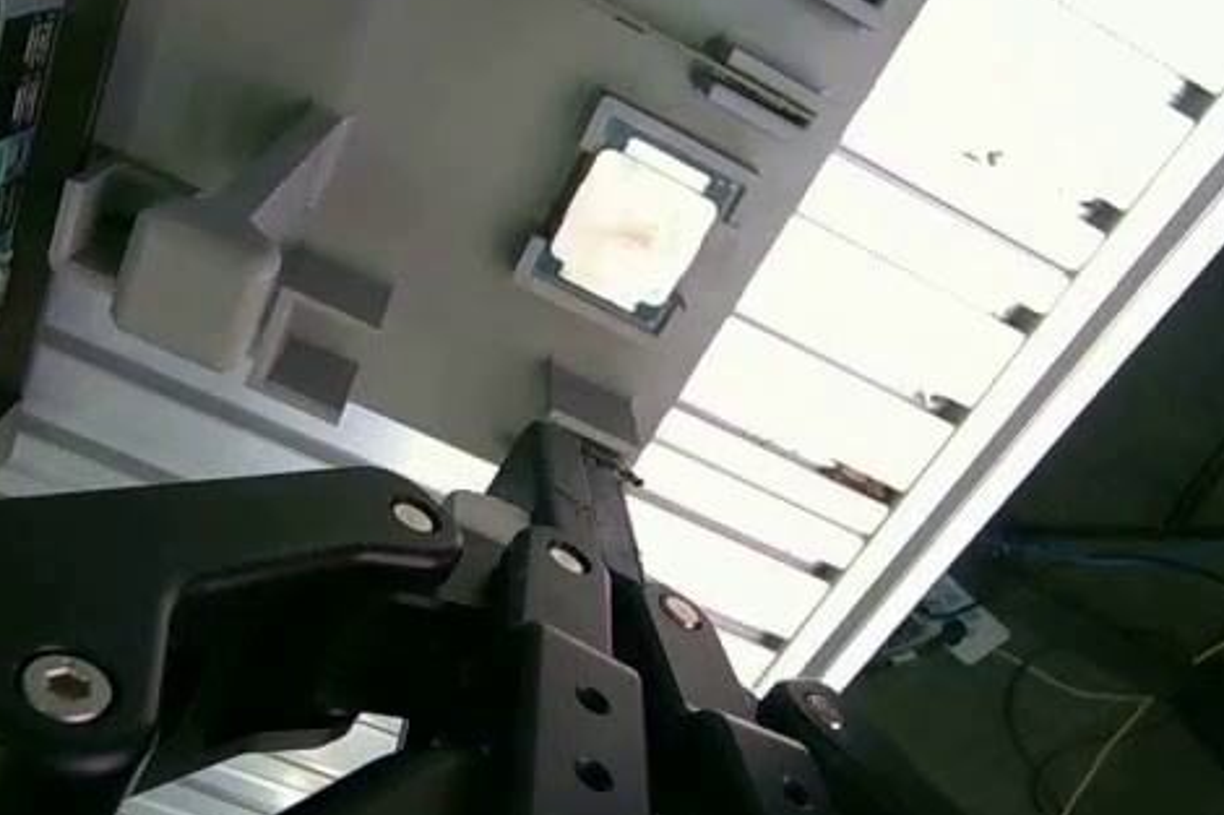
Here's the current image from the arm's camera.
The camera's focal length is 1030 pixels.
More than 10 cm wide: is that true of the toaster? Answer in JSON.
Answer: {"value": null}
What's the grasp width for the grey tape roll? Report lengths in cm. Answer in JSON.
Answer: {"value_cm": null}
